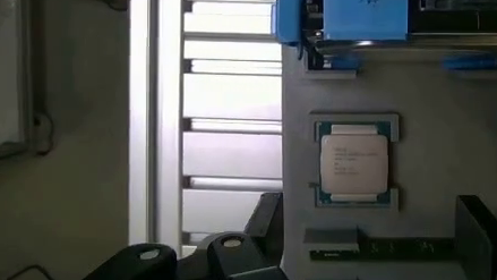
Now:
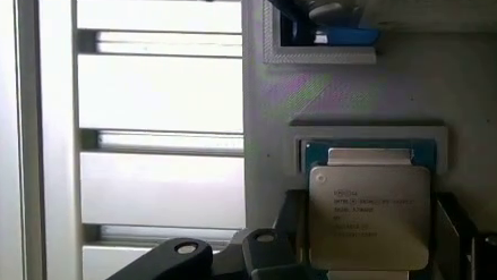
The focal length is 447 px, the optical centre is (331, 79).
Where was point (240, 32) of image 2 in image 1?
[280, 60]
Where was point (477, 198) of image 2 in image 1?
[418, 157]
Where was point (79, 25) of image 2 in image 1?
[185, 56]
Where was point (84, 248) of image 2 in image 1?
[183, 191]
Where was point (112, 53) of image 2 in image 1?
[203, 73]
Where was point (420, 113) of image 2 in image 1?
[384, 107]
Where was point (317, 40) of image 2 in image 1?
[325, 65]
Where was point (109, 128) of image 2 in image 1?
[198, 117]
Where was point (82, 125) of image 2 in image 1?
[184, 115]
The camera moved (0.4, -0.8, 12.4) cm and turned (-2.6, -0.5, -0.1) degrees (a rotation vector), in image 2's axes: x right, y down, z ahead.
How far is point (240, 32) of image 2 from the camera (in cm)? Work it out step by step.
Same point in image 1: (280, 60)
Lens distortion: small
With the camera's turn undone = (280, 60) rotated by (2.6, 0.5, 0.1) degrees = (284, 40)
Disparity in x = 284 - 240 = 44 px
Pixels from centre = 284 - 331 = -47 px
Depth = (focal length · move right - pixels from centre · move ahead) / disparity = (447 · 0.4 - (-47) · 12.4) / 44 = (178.8 - (-582.8)) / 44 = 761.6 / 44 = 17.3 cm
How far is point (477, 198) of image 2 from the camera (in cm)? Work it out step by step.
Same point in image 1: (418, 157)
Lens distortion: small
With the camera's turn undone = (418, 157) rotated by (2.6, 0.5, 0.1) degrees = (421, 137)
Disparity in y = 137 - 198 = -61 px
Pixels from centre = 137 - 79 = 58 px
Depth = (focal length · move down - pixels from centre · move ahead) / disparity = (447 · (-0.8) - 58 · 12.4) / (-61) = (-357.6 - 719.2) / (-61) = -1076.8 / (-61) = 17.7 cm
